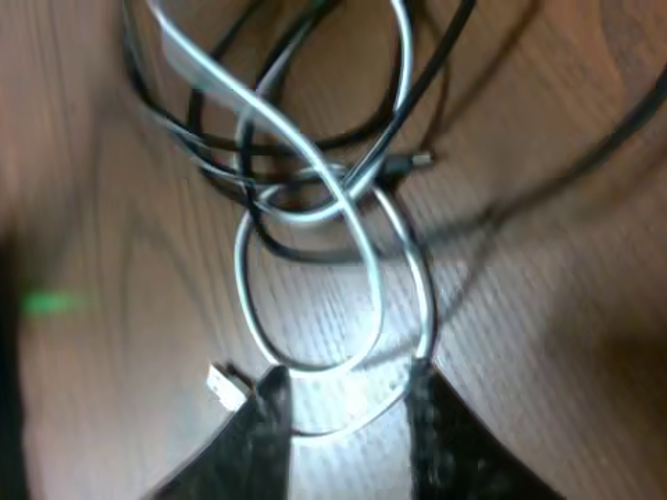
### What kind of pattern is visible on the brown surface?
Wood grain

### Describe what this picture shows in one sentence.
A black cable and a silvery-white cable lie loosely tangled on a brown wooden surface, with two dark gripper fingers reaching in from the bottom.

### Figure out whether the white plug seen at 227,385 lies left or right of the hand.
I'd say left.

